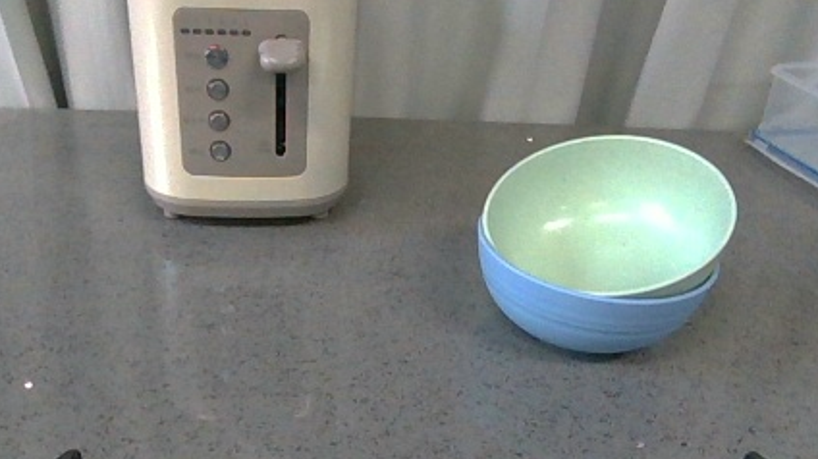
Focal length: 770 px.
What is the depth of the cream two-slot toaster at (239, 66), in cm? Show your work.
Actual span ≈ 14.1 cm
Edges: (134, 66), (352, 66)
Apparent span = 352 - 134 = 218 px
Depth = focal length · actual span / apparent span = 770 · 14.1 / 218 = 49.8 cm
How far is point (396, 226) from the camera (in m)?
0.57
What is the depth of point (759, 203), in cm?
63.6
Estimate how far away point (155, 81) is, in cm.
49.6
